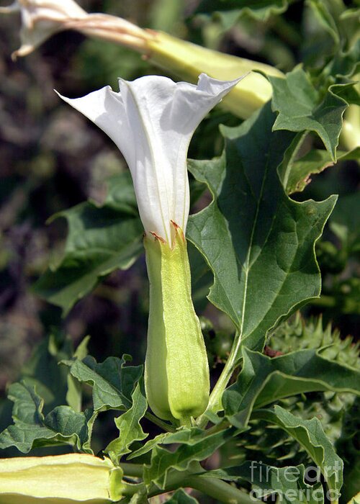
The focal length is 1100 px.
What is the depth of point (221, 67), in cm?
29.1
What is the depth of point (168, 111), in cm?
22.6
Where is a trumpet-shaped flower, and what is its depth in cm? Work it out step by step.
Pixel: (164, 220)
Edge pixels: (150, 76), (181, 422)
Size in the image = √((181 - 150)² + (422 - 76)²) = 347 px
True size ≈ 7.2 cm
Depth = focal length · true size / size in the image = 1100 · 7.2 / 347 = 22.8 cm
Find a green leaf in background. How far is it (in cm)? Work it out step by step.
Pixel: (255, 231)
Edge pixels: (247, 121), (262, 345)
Size in the image = √((262 - 247)² + (345 - 121)²) = 225 px
True size ≈ 5.1 cm
Depth = focal length · true size / size in the image = 1100 · 5.1 / 225 = 24.9 cm
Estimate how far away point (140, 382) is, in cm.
23.1
